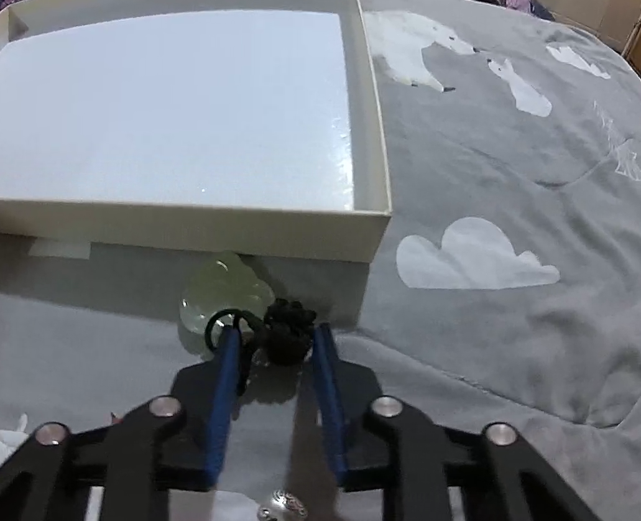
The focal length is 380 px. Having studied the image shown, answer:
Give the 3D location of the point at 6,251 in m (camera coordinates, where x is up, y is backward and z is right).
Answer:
(0.002, -0.138, -0.149)

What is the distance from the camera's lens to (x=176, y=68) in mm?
205

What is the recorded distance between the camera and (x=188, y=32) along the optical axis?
226 mm

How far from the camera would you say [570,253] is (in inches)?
6.38

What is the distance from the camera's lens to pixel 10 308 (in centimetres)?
12.6

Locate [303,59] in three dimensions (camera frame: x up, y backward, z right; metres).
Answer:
(0.124, -0.214, -0.008)

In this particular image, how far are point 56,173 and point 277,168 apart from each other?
0.387 feet

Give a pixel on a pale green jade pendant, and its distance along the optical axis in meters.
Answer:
(211, 290), 0.137 meters

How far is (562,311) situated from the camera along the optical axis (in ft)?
0.49

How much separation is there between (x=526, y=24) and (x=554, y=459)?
35.6 cm

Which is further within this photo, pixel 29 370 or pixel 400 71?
pixel 400 71

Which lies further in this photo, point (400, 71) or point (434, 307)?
point (400, 71)

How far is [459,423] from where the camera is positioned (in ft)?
0.41

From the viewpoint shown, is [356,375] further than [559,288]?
No

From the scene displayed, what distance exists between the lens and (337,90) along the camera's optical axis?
0.20 meters

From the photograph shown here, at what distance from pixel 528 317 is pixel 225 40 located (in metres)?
0.24

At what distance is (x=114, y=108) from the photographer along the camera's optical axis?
18.5cm

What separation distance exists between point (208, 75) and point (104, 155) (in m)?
0.08
